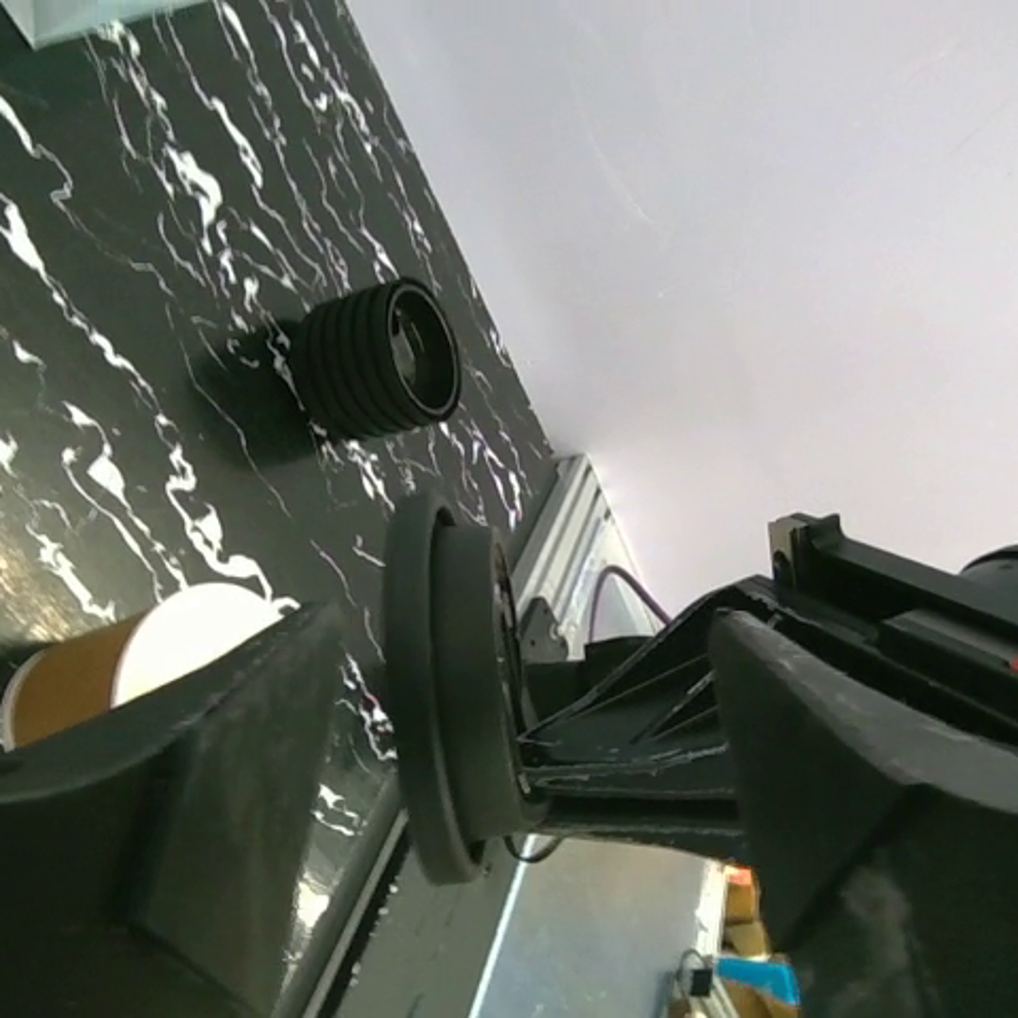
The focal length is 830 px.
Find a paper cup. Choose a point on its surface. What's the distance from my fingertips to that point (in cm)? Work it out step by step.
Where the fingertips would meet: at (531, 624), depth ~ 14.9 cm
Paper cup: at (98, 669), depth ~ 28.5 cm
Ahead = object depth - fingertip depth = 28.5 - 14.9 = 13.6 cm
Right of the fingertips ~ -15.2 cm
Down from the fingertips ~ 3.4 cm
Distance = sqrt(ahead**2 + right**2 + down**2) = sqrt(13.6**2 + (-15.2)**2 + 3.4**2) = 20.7 cm
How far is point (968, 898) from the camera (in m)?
0.06
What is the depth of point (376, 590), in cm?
54.6
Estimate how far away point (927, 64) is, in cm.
60.8
